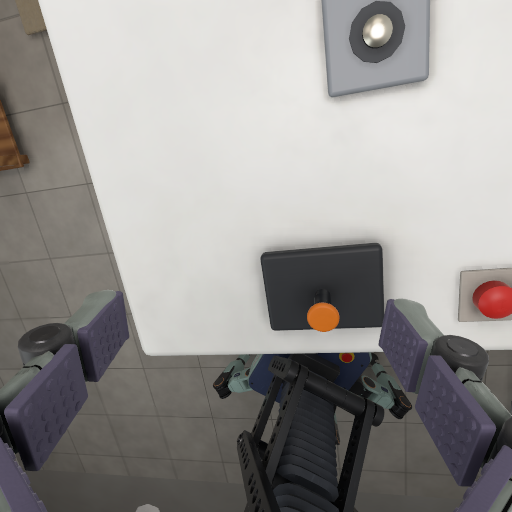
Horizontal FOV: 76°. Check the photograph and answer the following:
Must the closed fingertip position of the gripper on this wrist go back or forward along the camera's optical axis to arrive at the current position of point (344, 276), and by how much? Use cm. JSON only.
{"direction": "forward", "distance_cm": 18.8}

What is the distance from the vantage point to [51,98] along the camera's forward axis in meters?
1.240

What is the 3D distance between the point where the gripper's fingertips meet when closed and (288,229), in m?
0.208

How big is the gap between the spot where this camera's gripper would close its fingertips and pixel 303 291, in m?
0.207

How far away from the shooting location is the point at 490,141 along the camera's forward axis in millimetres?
279

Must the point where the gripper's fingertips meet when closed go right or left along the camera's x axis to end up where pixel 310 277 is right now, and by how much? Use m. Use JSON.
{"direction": "right", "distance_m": 0.056}

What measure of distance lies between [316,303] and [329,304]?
21mm

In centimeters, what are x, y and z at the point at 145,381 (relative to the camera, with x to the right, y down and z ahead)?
(-55.2, 62.7, 164.0)

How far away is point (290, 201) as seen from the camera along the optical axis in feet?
1.069

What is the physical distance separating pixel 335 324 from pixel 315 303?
2.9 centimetres

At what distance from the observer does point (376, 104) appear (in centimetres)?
28.5

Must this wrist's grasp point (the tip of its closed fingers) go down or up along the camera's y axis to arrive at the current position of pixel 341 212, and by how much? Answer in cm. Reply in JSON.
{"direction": "up", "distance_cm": 6.8}

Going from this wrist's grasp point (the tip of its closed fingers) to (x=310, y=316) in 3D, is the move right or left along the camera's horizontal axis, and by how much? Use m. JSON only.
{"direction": "right", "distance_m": 0.049}

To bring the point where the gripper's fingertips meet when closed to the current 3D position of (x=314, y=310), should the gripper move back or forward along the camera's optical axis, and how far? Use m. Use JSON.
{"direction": "forward", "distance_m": 0.147}

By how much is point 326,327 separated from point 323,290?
0.045 metres

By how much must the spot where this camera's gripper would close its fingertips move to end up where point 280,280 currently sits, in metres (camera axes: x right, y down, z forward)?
(0.026, 0.000, 0.201)

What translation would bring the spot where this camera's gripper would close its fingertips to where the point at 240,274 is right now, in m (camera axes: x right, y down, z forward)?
(-0.016, -0.005, 0.225)

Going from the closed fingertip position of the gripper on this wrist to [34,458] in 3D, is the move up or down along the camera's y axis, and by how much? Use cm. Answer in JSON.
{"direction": "down", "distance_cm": 2.7}

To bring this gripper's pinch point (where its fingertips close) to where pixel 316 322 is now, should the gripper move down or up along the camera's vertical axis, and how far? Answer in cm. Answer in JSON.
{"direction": "down", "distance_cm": 3.3}

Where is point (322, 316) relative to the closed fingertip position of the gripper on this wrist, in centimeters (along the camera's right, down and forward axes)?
(5.9, 2.7, 14.8)
